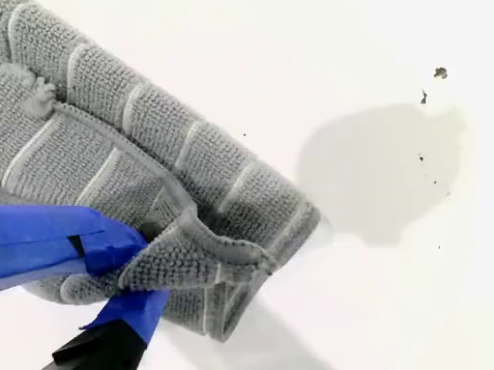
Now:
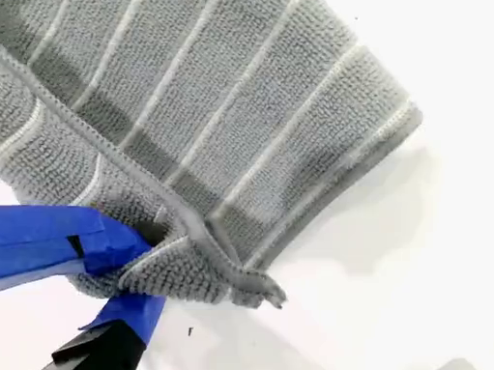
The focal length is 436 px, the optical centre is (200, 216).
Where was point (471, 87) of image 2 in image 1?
[374, 175]
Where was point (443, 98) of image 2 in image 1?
[350, 185]
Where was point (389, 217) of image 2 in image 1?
[319, 289]
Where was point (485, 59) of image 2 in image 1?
[384, 149]
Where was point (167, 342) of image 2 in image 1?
out of view
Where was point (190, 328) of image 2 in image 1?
out of view
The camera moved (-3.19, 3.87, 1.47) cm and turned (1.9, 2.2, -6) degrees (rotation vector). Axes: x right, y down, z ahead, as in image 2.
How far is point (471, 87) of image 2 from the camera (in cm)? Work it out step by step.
Same point in image 1: (374, 175)
Lens distortion: small
With the camera's turn undone = (374, 175) rotated by (-1.9, -2.2, 6) degrees = (357, 207)
Disparity in y = 207 - 87 = 120 px
Pixels from centre = 207 - 216 = -9 px
Depth = (focal length * move down - pixels from centre * move ahead) / disparity = (436 * 3.87 - (-9) * 1.47) / 120 = (1687.32 - (-13.23)) / 120 = 1700.55 / 120 = 14.2 cm
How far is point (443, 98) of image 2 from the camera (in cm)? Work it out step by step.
Same point in image 1: (350, 185)
Lens distortion: small
With the camera's turn undone = (350, 185) rotated by (-1.9, -2.2, 6) degrees = (333, 215)
Disparity in y = 215 - 98 = 117 px
Pixels from centre = 215 - 216 = -1 px
Depth = (focal length * move down - pixels from centre * move ahead) / disparity = (436 * 3.87 - (-1) * 1.47) / 117 = (1687.32 - (-1.47)) / 117 = 1688.79 / 117 = 14.4 cm
